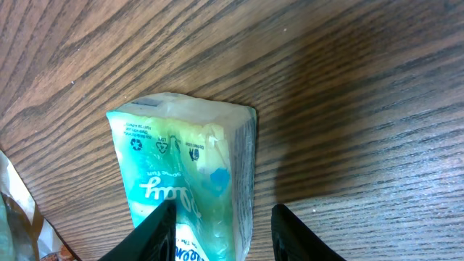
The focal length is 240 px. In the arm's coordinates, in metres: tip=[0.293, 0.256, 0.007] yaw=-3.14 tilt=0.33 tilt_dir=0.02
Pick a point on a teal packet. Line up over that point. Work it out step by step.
Teal packet: pixel (185, 170)
Spot straight below the gripper: (229, 215)
Gap right in the picture: about -0.014 m
Gap up in the picture: about 0.024 m
Picture right, in the arm's axes = (cos(yaw), sin(yaw)) = (cos(-3.14), sin(-3.14)) = (-1.000, -0.002)
Picture up, in the arm's axes = (-sin(yaw), cos(yaw)) = (0.002, -1.000)
Move = gap right * picture right + gap up * picture up = -0.014 * (-1.000, -0.002) + 0.024 * (0.002, -1.000) = (0.014, -0.024) m
New position = tip + move = (0.293, 0.256) + (0.014, -0.024) = (0.307, 0.232) m
Distance to move = sqrt(0.014^2 + (-0.024)^2) = 0.028 m
Lined up before the move (within 0.02 m)? 0.028 >= 0.02, so no
